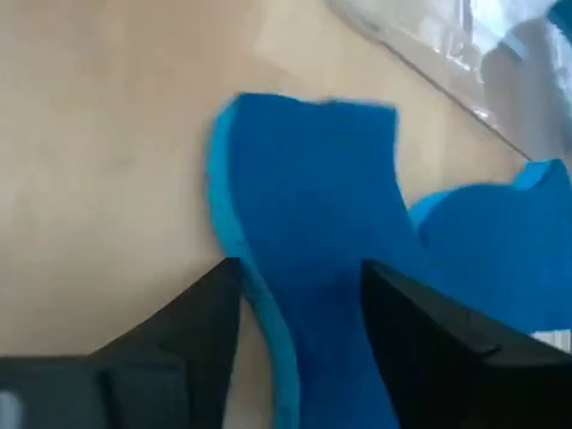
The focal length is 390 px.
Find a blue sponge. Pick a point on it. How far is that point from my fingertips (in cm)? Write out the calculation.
Where the fingertips would meet: at (294, 276), depth ≈ 10.9 cm
Blue sponge: at (505, 237), depth ≈ 14.5 cm
Forward = object depth - fingertip depth = 14.5 - 10.9 = 3.6 cm
Right of the fingertips ≈ 8.4 cm
Down from the fingertips ≈ -0.8 cm
Distance = √(forward² + right² + down²) = √(3.6² + 8.4² + (-0.8)²) = 9.2 cm
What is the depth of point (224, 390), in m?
0.089
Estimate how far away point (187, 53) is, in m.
0.116
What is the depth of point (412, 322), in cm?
7.4
